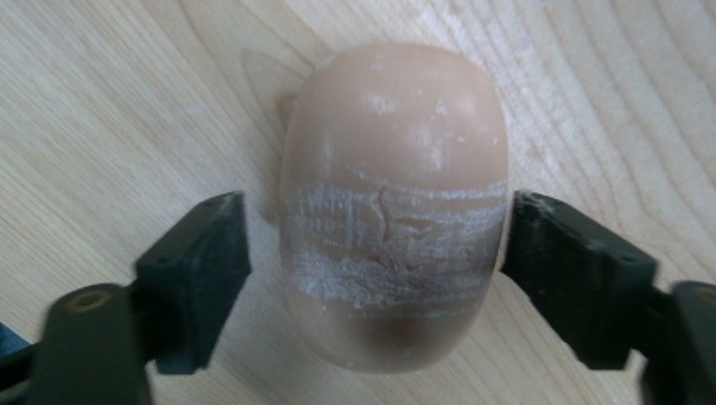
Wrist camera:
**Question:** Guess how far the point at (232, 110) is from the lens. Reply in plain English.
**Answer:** I'd say 10 centimeters.

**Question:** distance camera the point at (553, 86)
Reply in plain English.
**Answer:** 10 centimeters from the camera.

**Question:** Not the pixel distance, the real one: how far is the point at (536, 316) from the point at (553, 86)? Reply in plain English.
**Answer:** Looks like 7 centimeters.

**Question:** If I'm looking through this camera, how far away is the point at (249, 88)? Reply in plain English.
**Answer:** Approximately 10 centimeters.

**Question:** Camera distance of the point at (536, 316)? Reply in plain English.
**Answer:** Roughly 12 centimeters from the viewpoint.

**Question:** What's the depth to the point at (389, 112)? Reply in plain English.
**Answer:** Around 7 centimeters.

